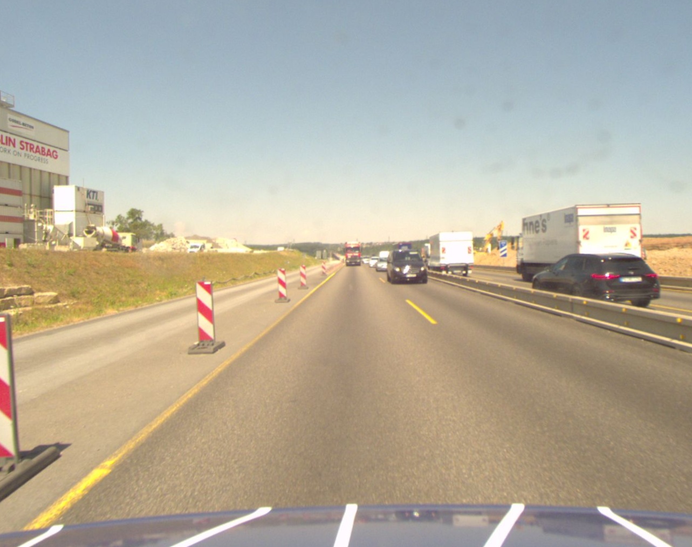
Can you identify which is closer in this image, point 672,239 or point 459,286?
point 459,286

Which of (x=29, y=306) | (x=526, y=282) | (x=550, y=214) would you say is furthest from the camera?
(x=526, y=282)

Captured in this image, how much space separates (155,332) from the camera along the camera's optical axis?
11907 millimetres

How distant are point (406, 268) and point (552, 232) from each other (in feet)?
27.4

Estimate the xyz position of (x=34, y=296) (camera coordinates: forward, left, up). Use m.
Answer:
(18.21, 11.40, -0.84)

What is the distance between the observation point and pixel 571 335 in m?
9.61

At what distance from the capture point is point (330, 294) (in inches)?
835

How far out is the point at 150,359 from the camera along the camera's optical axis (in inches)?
336

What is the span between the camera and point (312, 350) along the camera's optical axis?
887 cm

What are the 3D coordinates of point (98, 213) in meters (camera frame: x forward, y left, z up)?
(60.62, 30.37, 7.44)

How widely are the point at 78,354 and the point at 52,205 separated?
190 ft

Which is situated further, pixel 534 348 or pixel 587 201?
pixel 587 201

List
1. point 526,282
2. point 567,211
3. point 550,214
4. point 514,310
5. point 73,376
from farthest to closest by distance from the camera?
point 526,282
point 550,214
point 567,211
point 514,310
point 73,376

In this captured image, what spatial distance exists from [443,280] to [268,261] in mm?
47642

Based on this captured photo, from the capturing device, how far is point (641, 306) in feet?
34.8

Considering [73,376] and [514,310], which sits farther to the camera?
[514,310]

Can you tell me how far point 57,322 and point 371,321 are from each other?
9327 mm

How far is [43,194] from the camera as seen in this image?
5669 cm

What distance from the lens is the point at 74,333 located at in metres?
12.2

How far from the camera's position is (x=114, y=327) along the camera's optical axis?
508 inches

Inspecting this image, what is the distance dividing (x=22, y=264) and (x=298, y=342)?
52.1 feet

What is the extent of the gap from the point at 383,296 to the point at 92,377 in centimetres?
1347

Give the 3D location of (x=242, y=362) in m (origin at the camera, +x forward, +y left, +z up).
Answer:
(8.02, 1.66, -1.43)
